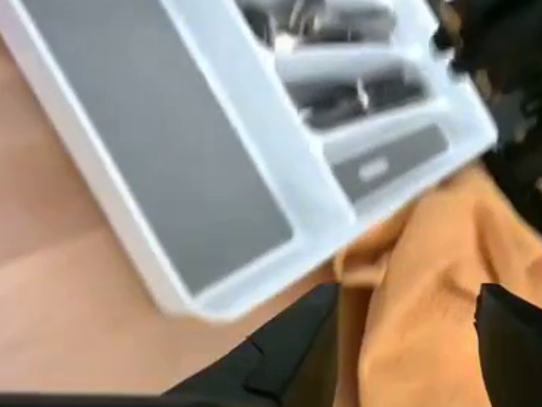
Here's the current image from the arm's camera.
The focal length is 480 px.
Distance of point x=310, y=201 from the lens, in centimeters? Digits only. 29.6
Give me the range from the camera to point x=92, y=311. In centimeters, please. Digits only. 22.4
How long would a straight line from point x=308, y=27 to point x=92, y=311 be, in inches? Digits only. 9.9
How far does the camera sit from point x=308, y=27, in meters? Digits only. 0.363
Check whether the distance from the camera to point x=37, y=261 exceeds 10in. no
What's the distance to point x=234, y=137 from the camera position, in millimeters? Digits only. 307
